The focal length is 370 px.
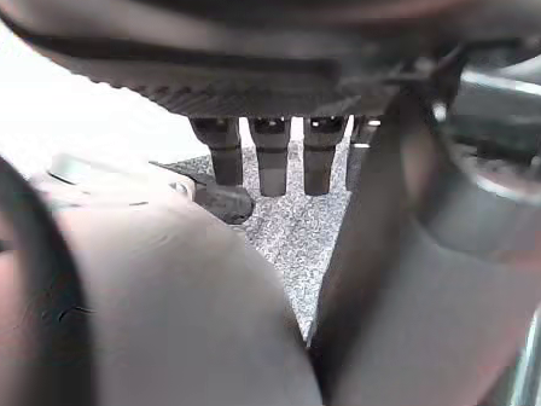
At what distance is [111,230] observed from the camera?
0.080 m

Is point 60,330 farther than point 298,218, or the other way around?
point 298,218

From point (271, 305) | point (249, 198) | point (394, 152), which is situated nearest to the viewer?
point (394, 152)

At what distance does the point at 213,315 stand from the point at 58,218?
0.055m

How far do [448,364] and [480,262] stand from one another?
0.078 ft

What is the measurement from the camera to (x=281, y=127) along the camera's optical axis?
141 millimetres

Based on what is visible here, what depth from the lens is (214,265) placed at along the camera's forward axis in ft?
0.263

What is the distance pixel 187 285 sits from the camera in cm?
7.3

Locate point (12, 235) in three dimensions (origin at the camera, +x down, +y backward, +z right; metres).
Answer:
(0.008, -0.100, -0.066)

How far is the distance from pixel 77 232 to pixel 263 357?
0.153 ft

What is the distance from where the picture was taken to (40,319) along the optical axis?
9.2 cm

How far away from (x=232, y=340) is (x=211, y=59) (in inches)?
1.98

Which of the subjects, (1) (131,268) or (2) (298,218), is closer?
(1) (131,268)

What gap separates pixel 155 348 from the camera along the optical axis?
0.062 m

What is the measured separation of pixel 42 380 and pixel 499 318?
88mm

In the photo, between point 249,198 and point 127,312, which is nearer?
point 127,312

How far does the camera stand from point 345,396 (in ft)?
0.250

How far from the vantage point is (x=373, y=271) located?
0.207 ft

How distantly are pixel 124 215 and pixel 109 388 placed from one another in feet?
0.127

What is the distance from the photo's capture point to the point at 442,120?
55 millimetres

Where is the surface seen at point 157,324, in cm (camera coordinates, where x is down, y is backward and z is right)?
(2.1, -6.5, -1.9)

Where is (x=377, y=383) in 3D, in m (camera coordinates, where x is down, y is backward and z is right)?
(0.036, -0.071, 0.021)

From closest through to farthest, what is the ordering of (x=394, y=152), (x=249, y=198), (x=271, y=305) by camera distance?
(x=394, y=152) → (x=271, y=305) → (x=249, y=198)
